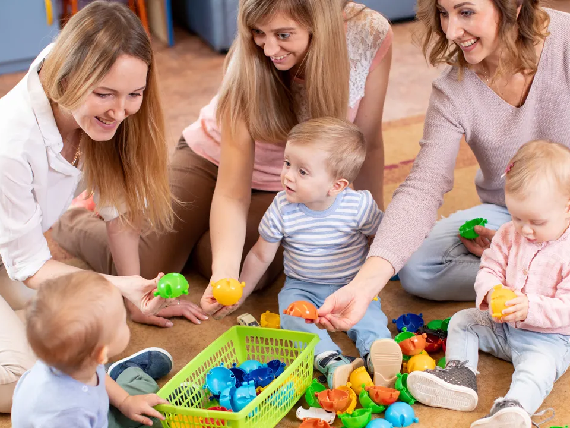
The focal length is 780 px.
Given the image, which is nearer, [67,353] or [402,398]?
[67,353]

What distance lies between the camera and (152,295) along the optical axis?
156 centimetres

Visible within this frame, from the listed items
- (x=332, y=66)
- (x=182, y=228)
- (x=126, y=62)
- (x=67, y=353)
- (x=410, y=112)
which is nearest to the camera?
(x=67, y=353)

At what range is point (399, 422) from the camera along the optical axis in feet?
5.00

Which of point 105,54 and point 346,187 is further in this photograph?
point 346,187

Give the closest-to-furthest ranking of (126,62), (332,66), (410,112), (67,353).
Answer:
1. (67,353)
2. (126,62)
3. (332,66)
4. (410,112)

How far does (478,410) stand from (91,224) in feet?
3.70

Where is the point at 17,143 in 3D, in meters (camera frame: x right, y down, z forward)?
(-0.52, -0.14, 1.50)

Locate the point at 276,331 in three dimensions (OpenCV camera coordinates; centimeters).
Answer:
(-2, 25, 167)

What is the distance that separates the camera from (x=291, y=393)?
1.56 meters

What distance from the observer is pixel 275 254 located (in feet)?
6.48

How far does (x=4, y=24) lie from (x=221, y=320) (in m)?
2.02

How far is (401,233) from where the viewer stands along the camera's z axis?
5.39 ft

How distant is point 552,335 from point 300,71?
31.9 inches

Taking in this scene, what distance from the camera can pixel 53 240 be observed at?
2.29 m

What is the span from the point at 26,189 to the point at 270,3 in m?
0.62

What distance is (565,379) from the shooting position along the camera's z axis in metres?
1.65

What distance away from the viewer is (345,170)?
1718mm

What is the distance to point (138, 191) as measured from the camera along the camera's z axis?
1.77 metres

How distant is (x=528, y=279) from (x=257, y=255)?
61 cm

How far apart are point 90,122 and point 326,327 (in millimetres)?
611

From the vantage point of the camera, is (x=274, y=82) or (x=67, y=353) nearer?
(x=67, y=353)

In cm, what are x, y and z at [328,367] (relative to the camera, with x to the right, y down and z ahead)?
(9, 33, 165)
